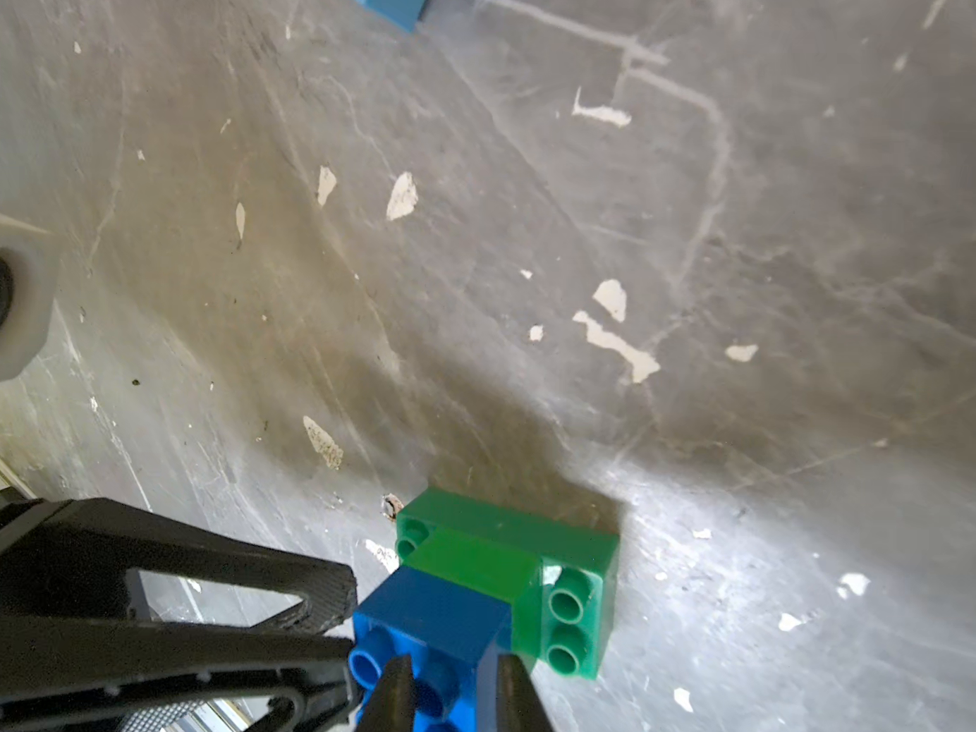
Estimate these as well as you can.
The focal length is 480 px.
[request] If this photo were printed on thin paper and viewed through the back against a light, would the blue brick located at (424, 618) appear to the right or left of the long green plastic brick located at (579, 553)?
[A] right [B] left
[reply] [A]
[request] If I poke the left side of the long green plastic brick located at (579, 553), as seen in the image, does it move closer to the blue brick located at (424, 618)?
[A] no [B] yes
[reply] [A]
